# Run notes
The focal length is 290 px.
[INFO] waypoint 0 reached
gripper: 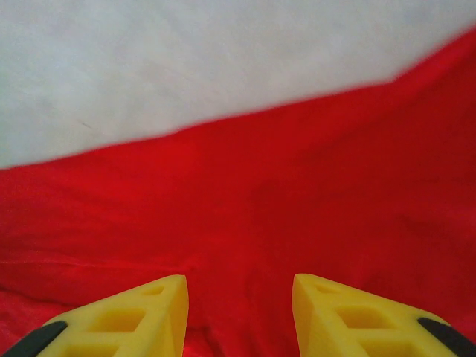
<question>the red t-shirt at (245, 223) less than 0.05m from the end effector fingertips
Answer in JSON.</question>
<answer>{"answer": false}</answer>
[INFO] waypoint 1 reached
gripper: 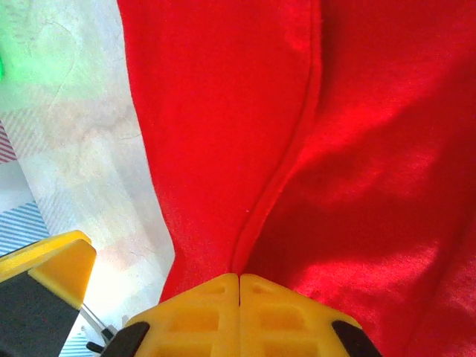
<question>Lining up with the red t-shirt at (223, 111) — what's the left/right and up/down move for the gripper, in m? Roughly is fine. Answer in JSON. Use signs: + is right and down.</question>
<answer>{"right_m": -0.01, "down_m": -0.04}</answer>
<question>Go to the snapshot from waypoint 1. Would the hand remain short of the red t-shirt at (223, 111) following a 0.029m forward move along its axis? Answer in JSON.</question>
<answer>{"answer": true}</answer>
